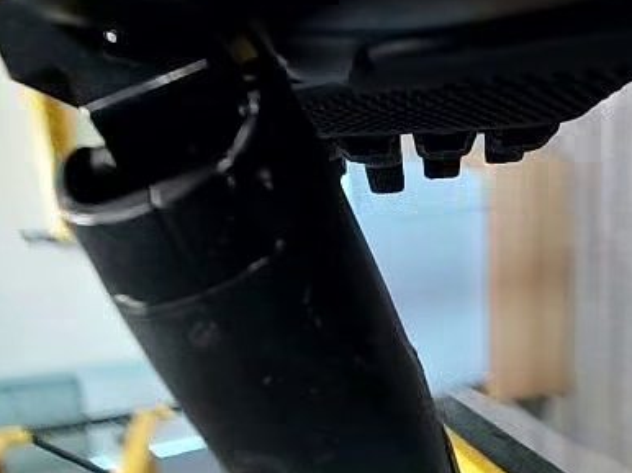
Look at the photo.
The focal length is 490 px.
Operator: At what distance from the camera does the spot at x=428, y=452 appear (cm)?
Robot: about 7.2 cm
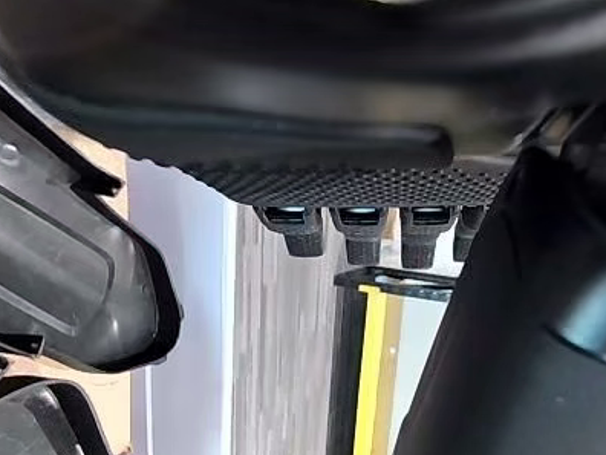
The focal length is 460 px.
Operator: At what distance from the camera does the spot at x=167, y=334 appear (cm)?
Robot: about 48.6 cm
